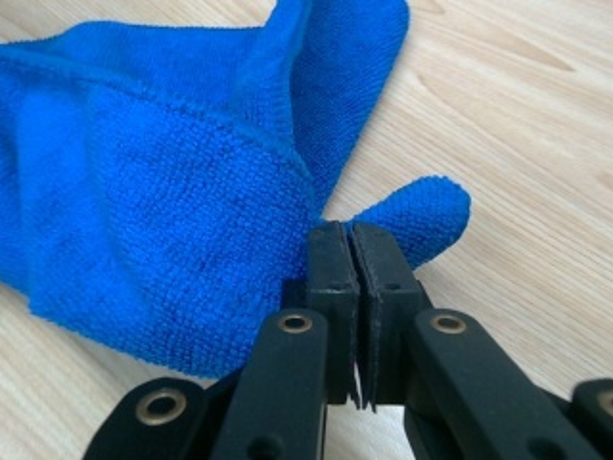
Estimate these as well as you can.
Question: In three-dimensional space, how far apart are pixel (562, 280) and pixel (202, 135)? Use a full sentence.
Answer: The Euclidean distance from pixel (562, 280) to pixel (202, 135) measures 5.3 inches.

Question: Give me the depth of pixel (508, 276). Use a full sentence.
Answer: Pixel (508, 276) lies at roughly 6.0 inches from the camera.

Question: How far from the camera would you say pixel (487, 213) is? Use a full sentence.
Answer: In camera coordinates, pixel (487, 213) has a depth of 6.5 inches.

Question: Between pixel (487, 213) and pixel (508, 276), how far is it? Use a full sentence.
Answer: The distance separating pixel (508, 276) and pixel (487, 213) is roughly 1.1 inches.

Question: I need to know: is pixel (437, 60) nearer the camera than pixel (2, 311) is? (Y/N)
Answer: N

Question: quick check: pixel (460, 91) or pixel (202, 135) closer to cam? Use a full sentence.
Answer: Between pixel (460, 91) and pixel (202, 135), the one more in the foreground is pixel (202, 135).

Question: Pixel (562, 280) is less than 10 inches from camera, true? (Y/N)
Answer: Y

